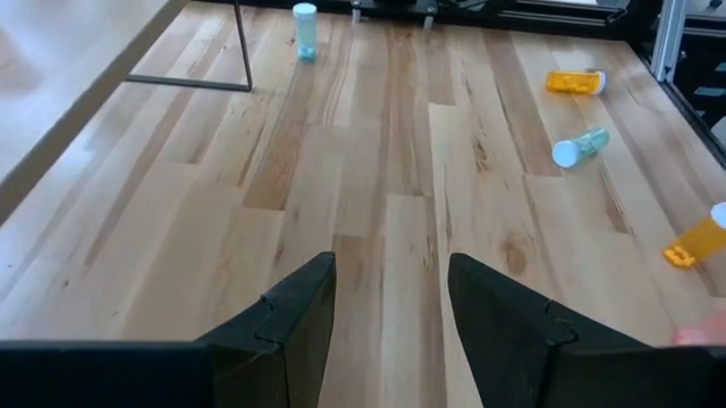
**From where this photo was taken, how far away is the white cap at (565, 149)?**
36.6 cm.

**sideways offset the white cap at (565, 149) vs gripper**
Roughly 18.9 cm to the right for the white cap at (565, 149).

